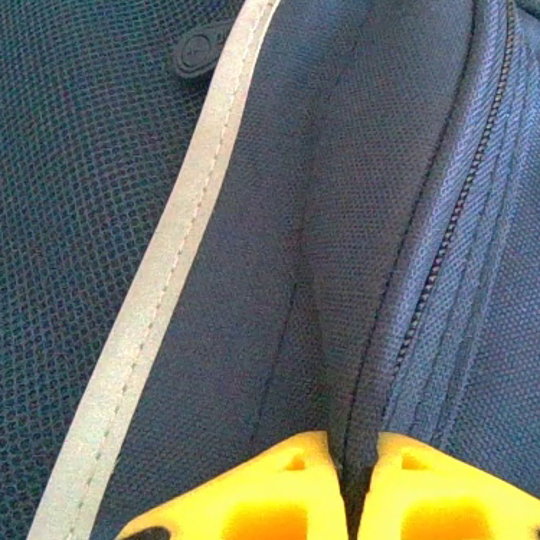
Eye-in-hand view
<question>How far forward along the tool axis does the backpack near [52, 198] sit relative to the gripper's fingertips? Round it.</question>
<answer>2 in forward.</answer>
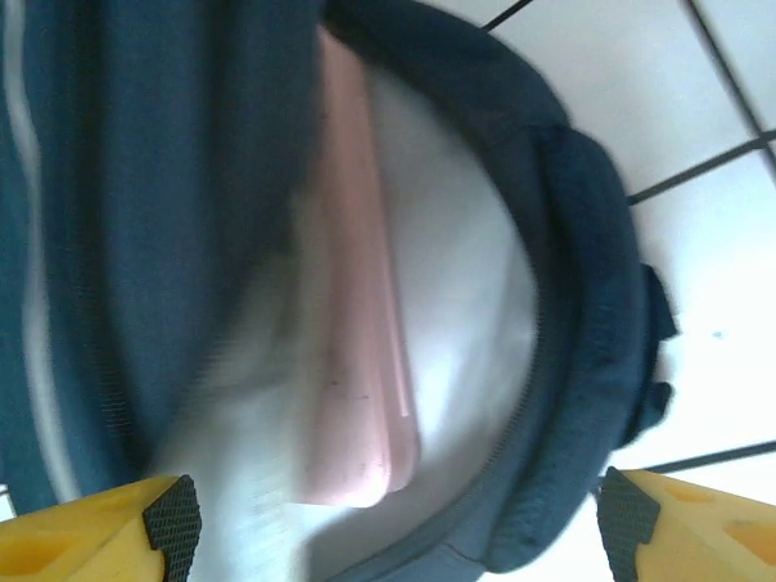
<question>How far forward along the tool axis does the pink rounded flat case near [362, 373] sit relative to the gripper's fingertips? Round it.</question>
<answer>5 in forward.</answer>
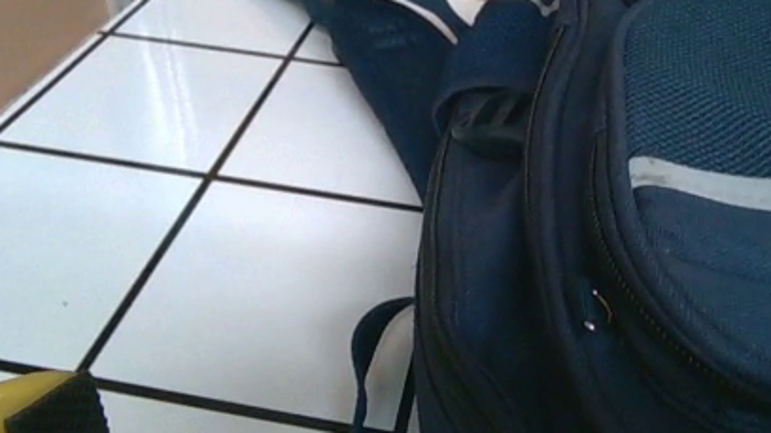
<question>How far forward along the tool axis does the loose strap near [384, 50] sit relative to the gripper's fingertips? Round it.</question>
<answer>11 in forward.</answer>
